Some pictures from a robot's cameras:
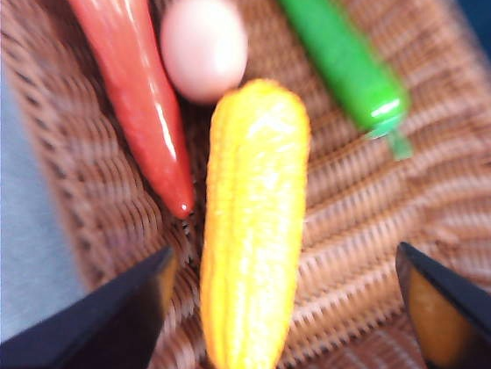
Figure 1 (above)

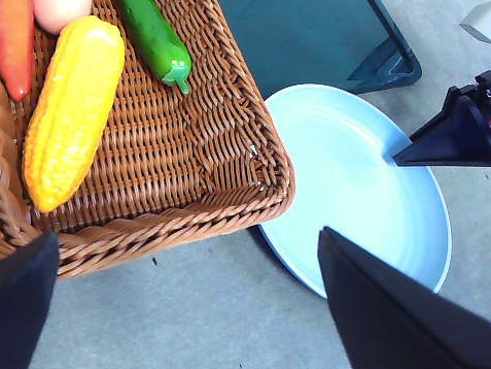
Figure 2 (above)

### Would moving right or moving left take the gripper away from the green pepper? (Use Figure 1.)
Left.

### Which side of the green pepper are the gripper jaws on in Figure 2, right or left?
Right.

